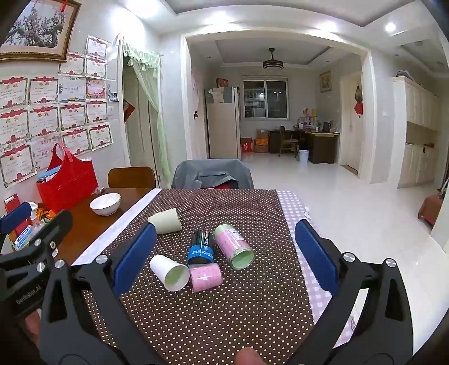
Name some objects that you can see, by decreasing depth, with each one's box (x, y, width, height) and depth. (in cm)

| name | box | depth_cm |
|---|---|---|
| brown wooden chair | [278, 126, 20, 32] | 437.7 |
| refrigerator | [205, 87, 36, 72] | 374.8 |
| white trash bin | [299, 150, 10, 14] | 362.9 |
| framed picture | [319, 71, 13, 22] | 354.1 |
| green curtain | [123, 40, 48, 144] | 168.8 |
| gray jacket | [172, 159, 82, 30] | 110.6 |
| brown wooden chair | [108, 166, 48, 23] | 106.5 |
| white bowl | [90, 193, 31, 23] | 69.3 |
| white paper cup | [148, 208, 34, 26] | 52.0 |
| blue and black can | [187, 229, 28, 35] | 38.1 |
| white paper cup | [150, 255, 40, 36] | 34.4 |
| pink tape roll | [189, 263, 34, 30] | 31.6 |

